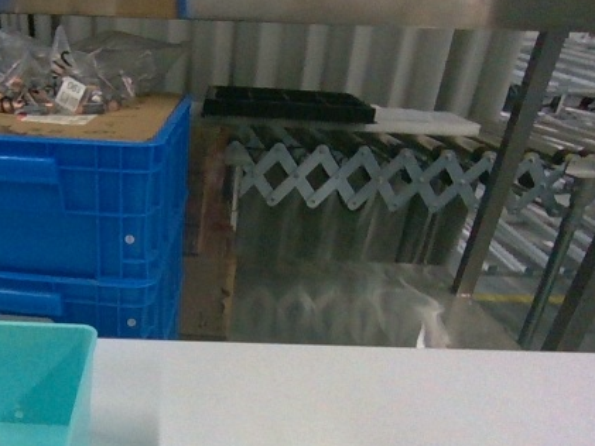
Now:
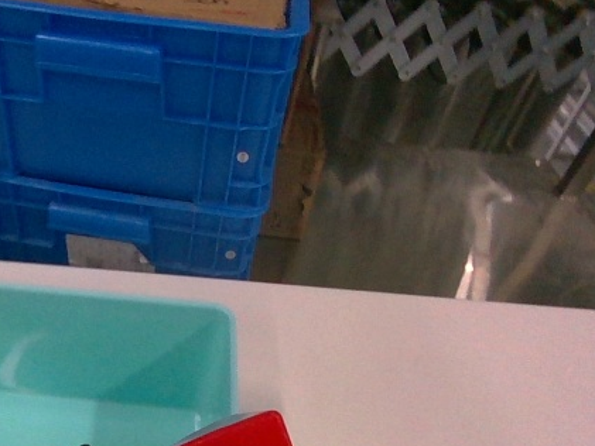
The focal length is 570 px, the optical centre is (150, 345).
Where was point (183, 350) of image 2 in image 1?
[62, 368]
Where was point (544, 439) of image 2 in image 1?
[380, 439]
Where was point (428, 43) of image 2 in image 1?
[327, 178]
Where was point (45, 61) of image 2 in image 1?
out of view
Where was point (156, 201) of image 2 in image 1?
[65, 279]
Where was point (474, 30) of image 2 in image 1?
[361, 166]
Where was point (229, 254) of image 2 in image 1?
[131, 322]
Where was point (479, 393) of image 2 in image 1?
[329, 409]
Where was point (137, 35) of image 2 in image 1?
[38, 152]
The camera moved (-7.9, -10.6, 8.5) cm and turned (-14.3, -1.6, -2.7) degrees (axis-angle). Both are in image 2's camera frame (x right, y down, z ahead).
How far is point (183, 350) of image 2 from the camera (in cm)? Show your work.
Same point in image 1: (62, 368)
Lens distortion: small
With the camera's turn undone = (62, 368) rotated by (14.3, 1.6, 2.7) degrees = (79, 220)
Shift in y = 220 - 350 = -130 px
Pixels from centre = 220 - 345 = -125 px
Depth = (focal length · move down - pixels from centre · move ahead) / shift = (570 · (-10.6) - (-125) · 8.5) / (-130) = (-6042 - (-1062.5)) / (-130) = -4979.5 / (-130) = 38.3 cm
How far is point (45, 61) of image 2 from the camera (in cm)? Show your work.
Same point in image 1: out of view, so can't triangulate
Depth ≈ 46.1 cm
